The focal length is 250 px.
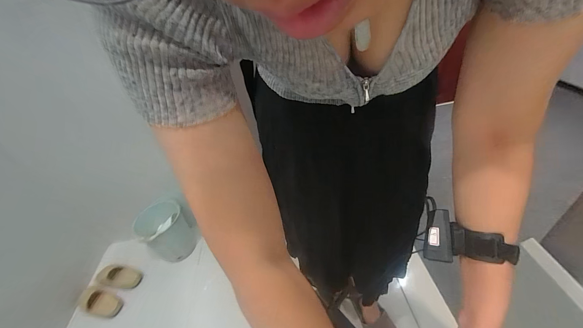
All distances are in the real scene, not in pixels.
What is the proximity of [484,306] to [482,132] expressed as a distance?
208 millimetres

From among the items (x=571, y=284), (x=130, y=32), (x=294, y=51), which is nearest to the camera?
(x=130, y=32)

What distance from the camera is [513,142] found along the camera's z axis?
0.285m

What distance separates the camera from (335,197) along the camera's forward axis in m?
0.595

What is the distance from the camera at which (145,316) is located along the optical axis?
1.137 metres

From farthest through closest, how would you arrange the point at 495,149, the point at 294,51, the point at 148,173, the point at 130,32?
the point at 148,173 → the point at 495,149 → the point at 294,51 → the point at 130,32

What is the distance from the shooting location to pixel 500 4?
0.222 m

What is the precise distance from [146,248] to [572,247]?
5.172 ft

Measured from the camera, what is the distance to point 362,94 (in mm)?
317

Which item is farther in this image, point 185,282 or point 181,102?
point 185,282

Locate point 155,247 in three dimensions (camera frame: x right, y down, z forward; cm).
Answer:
(-63.2, 38.7, 115.2)

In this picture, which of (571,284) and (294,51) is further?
(571,284)

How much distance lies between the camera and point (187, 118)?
20.6cm

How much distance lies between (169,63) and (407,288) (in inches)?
45.21

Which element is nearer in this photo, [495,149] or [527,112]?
[527,112]

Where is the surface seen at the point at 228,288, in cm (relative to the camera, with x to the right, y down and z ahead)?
(-31.3, 61.3, 122.3)

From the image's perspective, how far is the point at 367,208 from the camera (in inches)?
23.37

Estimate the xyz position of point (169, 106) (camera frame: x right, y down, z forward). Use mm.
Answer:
(-100, -47, 204)

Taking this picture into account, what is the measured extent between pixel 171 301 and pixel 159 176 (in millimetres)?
688

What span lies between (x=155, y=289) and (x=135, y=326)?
0.165 metres

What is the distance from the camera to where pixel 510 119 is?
10.82 inches

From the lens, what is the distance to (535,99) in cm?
25.6

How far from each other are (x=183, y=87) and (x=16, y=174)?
565 mm
